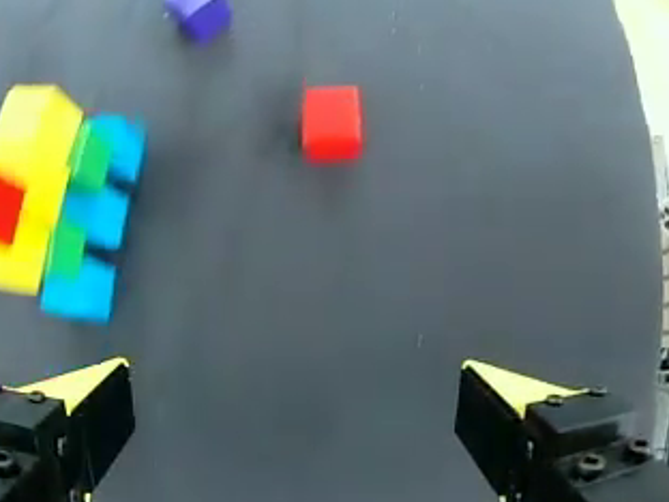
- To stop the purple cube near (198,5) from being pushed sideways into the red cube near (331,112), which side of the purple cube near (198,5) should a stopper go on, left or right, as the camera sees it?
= right
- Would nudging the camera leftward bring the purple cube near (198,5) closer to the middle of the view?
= yes
